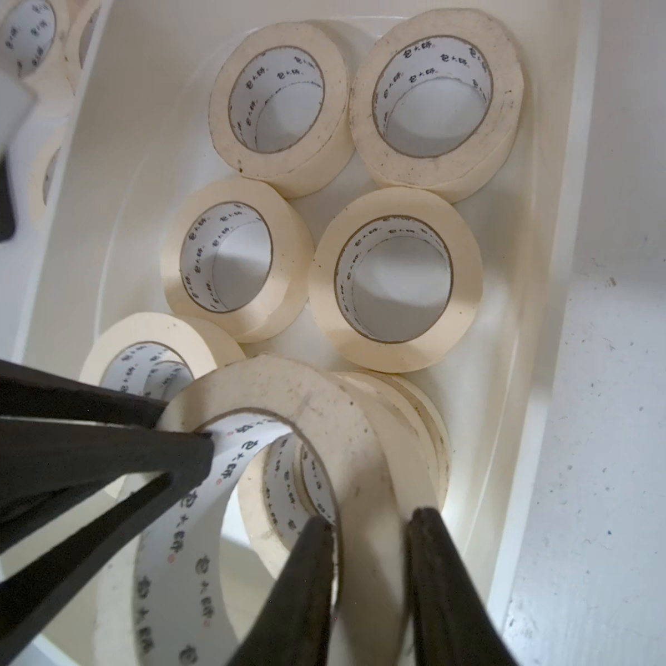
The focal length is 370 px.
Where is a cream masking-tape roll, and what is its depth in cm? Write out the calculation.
Location: (479, 79)
Endpoints: (354, 80), (518, 118)
Size in pixels = sqrt((518 - 354)^2 + (118 - 80)^2) = 168 px
Actual size: about 11.6 cm
Distance from the camera = focal length * actual size / size in pixels = 370 * 11.6 / 168 = 25.5 cm
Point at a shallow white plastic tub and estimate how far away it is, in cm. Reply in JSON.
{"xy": [142, 156], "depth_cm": 30.8}
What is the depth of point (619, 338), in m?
0.24
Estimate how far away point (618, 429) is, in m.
0.24
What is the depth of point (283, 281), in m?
0.27
